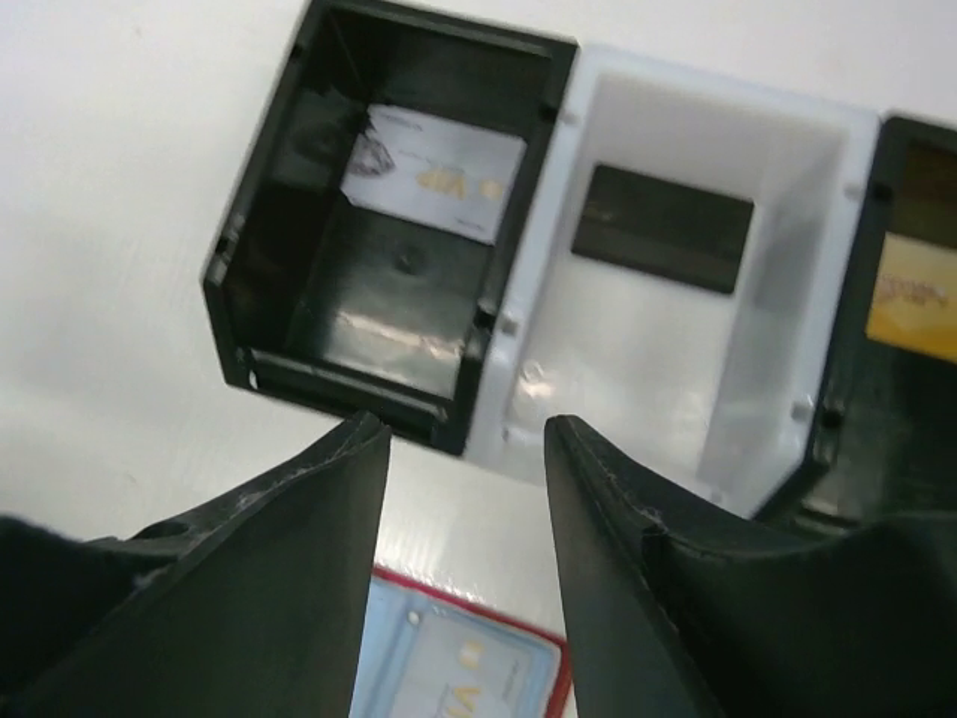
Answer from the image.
Question: To bring the gold card located at (915, 277) to the black card located at (663, 223), is the motion to the right or to the left in the image?
A: right B: left
Answer: B

Question: Is the grey-white card located at (434, 159) down or up from the pale card located at (449, 666), going by the image?
A: down B: up
Answer: B

Question: Compared with the gold card located at (915, 277), which side is the pale card located at (449, 666) on in the image, left or right?
A: left B: right
Answer: A

Question: Look at the black card located at (663, 223): is the grey-white card located at (434, 159) to its left or its right in the photo?
A: right B: left
Answer: B

Question: If the gripper moves 7.2 cm forward, will its fingertips undershoot the black card located at (663, 223)?
A: Yes B: No
Answer: A

Question: If someone slid the pale card located at (449, 666) over to the gold card located at (915, 277), would it travel up or down in the frame?
A: down B: up
Answer: B

Question: Which direction in the image, down or up, should the black card located at (663, 223) be moved toward the pale card located at (449, 666)?
A: down B: up
Answer: A

